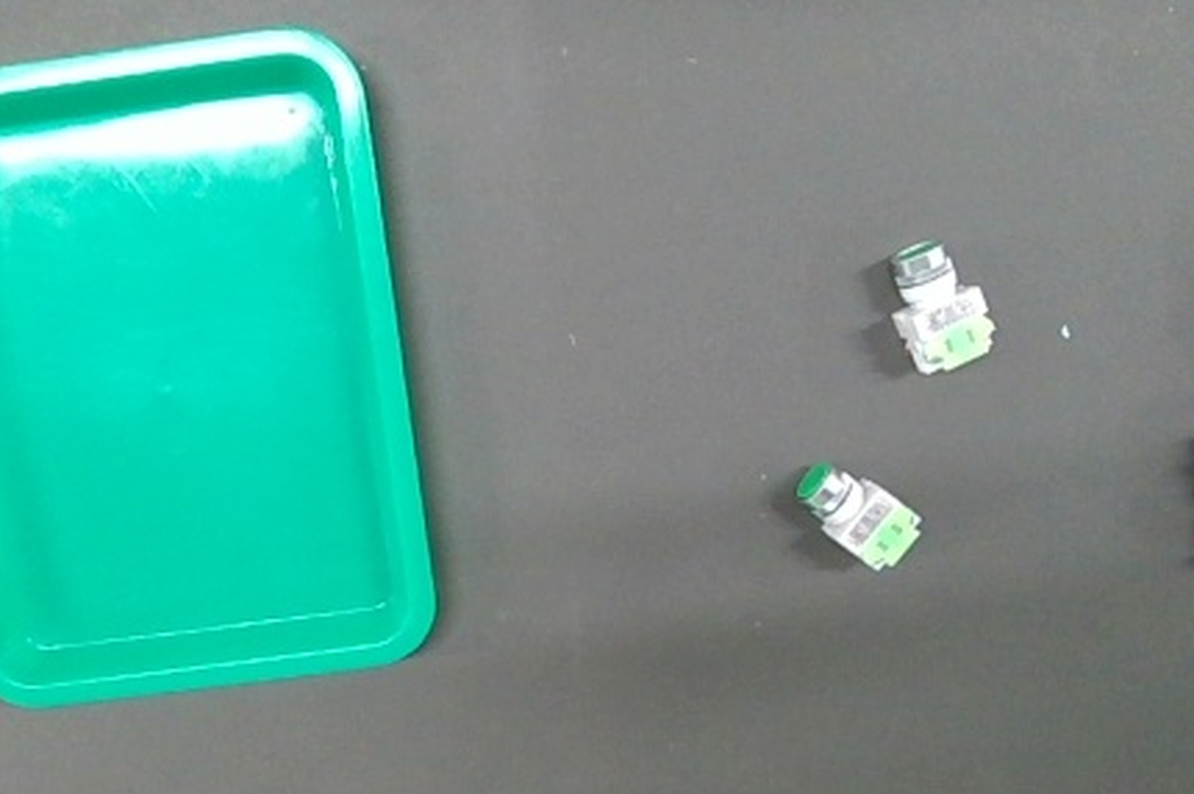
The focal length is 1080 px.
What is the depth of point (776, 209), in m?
0.564
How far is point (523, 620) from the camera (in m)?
0.621
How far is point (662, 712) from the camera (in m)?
0.635
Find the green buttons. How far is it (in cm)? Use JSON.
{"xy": [856, 509], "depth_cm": 58.0}
